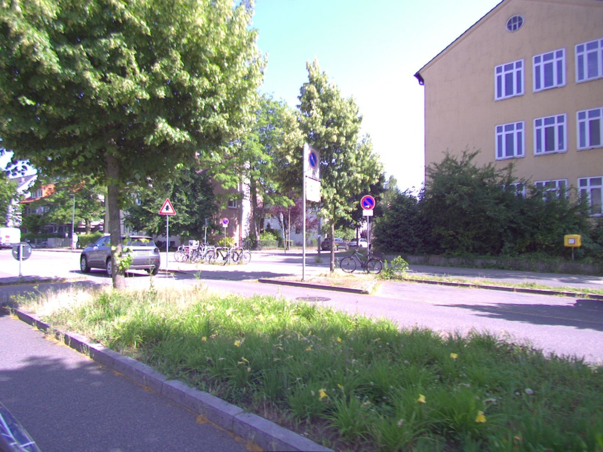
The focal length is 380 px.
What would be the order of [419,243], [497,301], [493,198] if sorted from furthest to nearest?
[419,243]
[493,198]
[497,301]

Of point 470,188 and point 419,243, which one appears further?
point 419,243

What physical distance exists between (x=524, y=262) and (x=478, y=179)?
396 cm

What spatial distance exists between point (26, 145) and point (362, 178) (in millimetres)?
9389

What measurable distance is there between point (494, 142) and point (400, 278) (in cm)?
1349

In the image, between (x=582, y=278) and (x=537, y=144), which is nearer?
(x=582, y=278)

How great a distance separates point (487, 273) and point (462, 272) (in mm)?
1024

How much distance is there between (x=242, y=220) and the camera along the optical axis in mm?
45107

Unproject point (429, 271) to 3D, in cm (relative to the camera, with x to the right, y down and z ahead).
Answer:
(581, 203, 1727)

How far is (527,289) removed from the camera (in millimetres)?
11905

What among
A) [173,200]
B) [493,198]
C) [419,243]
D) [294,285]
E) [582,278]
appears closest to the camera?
[294,285]

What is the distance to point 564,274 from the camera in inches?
604

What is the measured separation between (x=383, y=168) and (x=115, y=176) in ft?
29.3

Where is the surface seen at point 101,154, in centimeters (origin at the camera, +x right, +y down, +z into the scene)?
(-380, -132, 707)

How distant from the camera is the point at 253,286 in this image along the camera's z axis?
1265 centimetres

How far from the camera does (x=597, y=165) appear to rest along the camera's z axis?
1993 centimetres

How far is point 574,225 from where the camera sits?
16.3m

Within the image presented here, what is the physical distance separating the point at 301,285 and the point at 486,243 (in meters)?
10.6

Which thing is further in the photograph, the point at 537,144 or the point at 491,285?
the point at 537,144

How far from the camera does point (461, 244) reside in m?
18.8

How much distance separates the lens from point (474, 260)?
17626 millimetres

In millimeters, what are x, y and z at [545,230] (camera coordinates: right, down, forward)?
(10430, 194, 16293)

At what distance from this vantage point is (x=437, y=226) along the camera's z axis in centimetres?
1890
